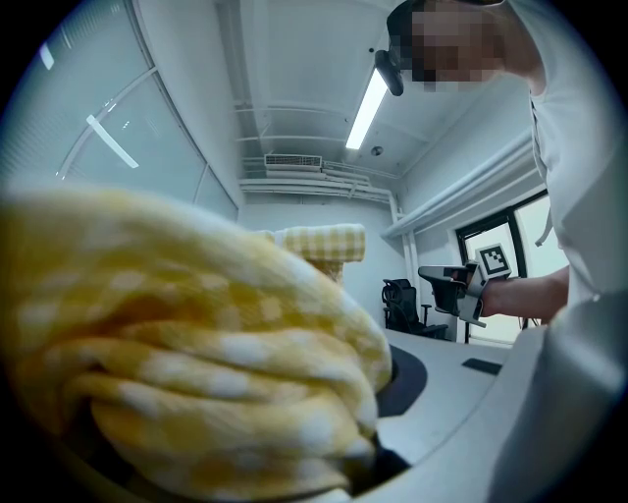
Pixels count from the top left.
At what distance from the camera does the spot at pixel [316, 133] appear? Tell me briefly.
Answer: About 2.13 meters.
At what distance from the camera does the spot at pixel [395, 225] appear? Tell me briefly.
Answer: About 2.45 meters.
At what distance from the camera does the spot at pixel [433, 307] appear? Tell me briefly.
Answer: About 2.01 meters.
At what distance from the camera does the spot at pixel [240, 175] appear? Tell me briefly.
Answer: About 2.36 meters.
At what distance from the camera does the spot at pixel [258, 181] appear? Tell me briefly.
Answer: About 2.34 meters.
